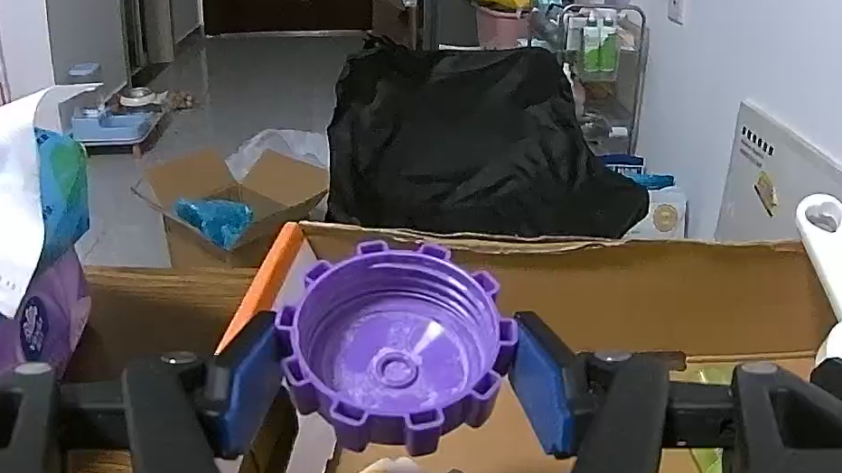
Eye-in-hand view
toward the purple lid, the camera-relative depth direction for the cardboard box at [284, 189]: closer
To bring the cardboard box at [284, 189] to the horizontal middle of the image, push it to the right.
